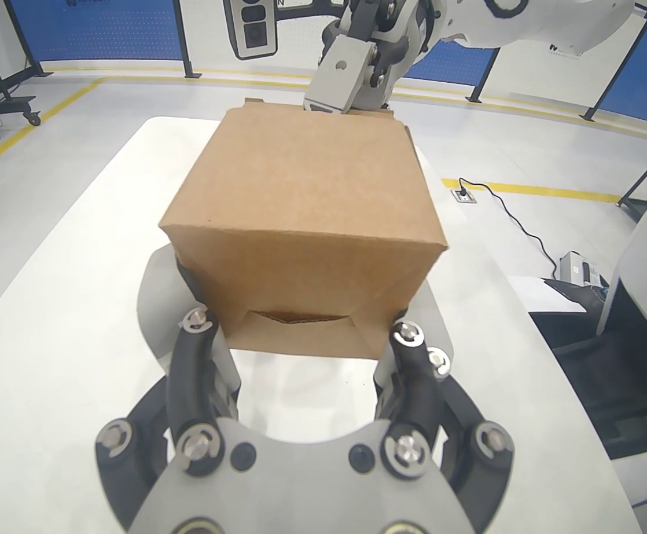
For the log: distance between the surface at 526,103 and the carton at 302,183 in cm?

399.1 cm

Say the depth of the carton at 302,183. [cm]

8.9 cm

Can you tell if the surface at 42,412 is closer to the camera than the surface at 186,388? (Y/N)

N

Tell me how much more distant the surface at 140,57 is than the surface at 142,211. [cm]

200.3 cm

